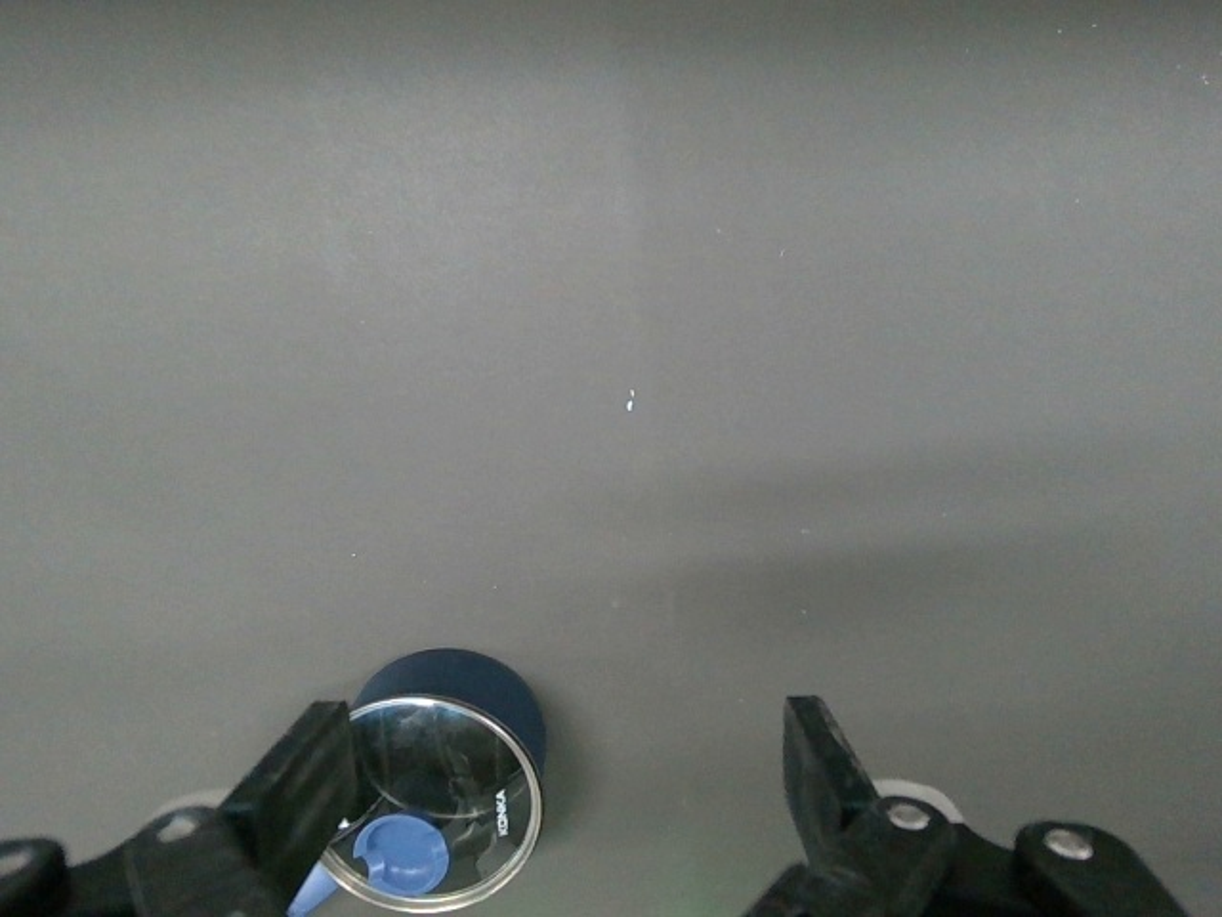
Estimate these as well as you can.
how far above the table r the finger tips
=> 39.2 cm
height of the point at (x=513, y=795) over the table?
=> 8.0 cm
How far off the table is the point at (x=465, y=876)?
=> 9.1 cm
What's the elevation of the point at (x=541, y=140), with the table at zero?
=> 0.0 cm
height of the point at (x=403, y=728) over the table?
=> 8.0 cm
